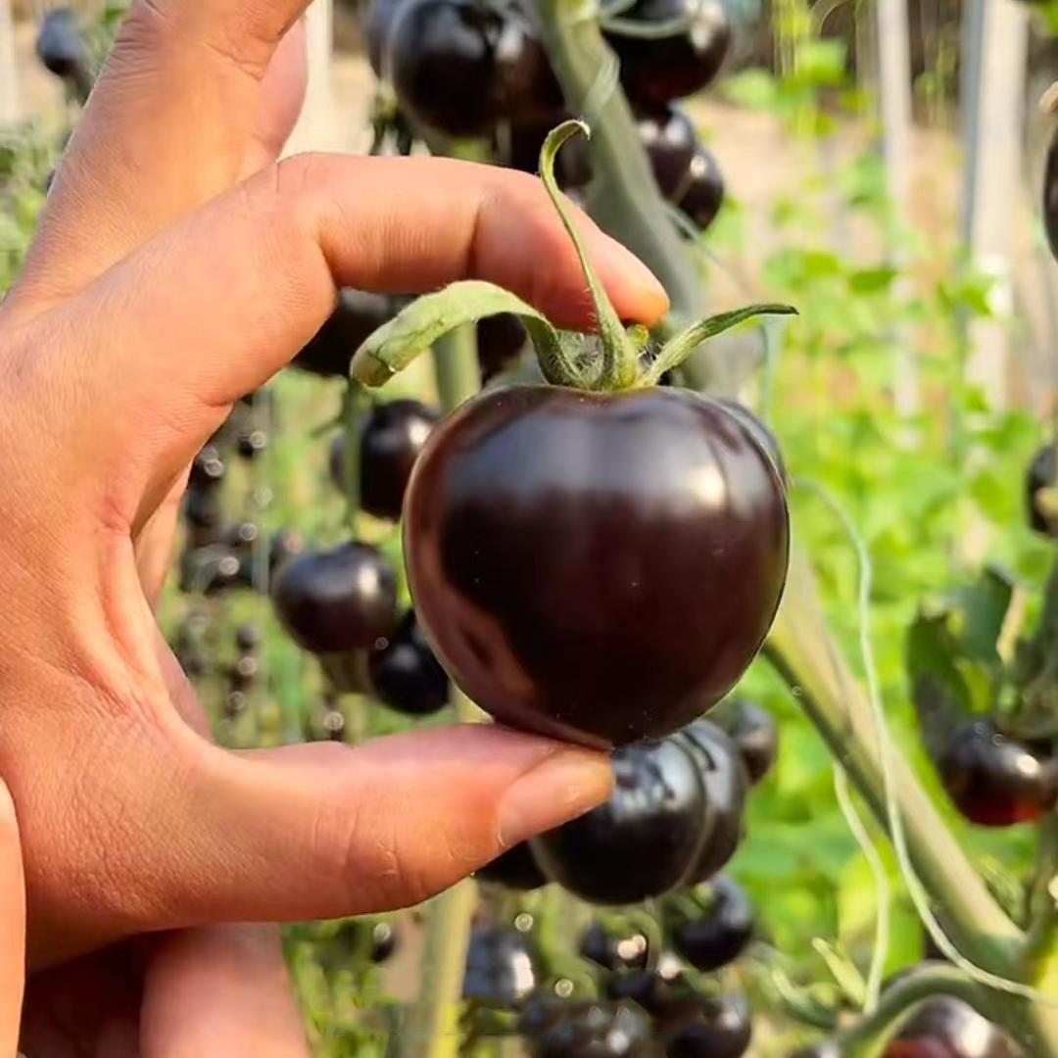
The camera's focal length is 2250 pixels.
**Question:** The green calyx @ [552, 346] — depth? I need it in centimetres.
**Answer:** 32.4 centimetres

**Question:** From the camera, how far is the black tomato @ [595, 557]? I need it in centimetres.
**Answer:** 31.6 centimetres

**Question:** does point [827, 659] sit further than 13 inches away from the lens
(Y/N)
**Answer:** Y

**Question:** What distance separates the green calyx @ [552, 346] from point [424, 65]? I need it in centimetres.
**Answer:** 14.9 centimetres

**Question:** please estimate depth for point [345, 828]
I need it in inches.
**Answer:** 13.0 inches

